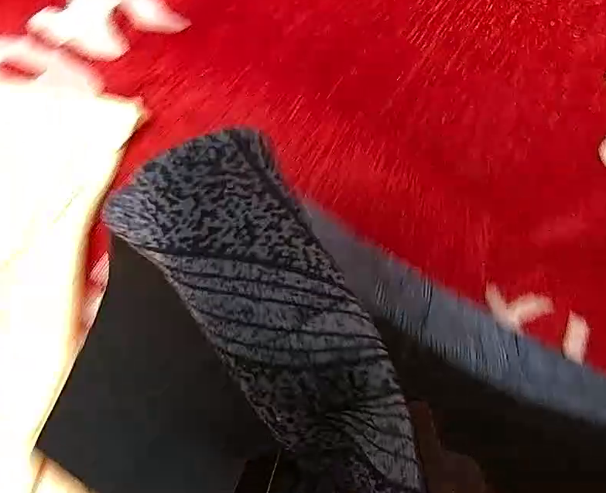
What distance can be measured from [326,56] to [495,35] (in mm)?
104

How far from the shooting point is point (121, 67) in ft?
1.081

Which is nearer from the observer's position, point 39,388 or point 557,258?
point 39,388

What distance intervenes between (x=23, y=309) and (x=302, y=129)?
0.219 meters

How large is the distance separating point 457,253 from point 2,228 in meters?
0.304

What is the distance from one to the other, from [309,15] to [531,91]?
142mm

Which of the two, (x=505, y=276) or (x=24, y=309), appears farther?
(x=505, y=276)

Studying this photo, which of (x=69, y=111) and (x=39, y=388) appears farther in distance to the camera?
(x=69, y=111)

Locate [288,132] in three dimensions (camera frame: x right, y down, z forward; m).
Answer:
(-0.011, -0.081, 0.337)

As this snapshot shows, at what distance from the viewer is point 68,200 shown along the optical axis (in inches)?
10.32

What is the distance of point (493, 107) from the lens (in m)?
0.274

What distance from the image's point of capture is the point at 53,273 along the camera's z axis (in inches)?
9.38

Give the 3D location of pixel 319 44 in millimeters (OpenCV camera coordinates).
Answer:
(7, -126, 284)

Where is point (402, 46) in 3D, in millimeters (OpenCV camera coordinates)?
(56, -121, 267)

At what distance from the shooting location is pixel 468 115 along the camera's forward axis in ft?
0.931

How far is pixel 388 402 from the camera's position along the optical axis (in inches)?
3.43

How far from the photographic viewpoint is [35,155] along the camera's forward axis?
0.269m

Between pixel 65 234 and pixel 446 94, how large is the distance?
0.787 ft

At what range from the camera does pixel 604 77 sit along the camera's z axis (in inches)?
9.27

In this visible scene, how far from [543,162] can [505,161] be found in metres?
0.026

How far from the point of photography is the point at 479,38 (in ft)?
0.814
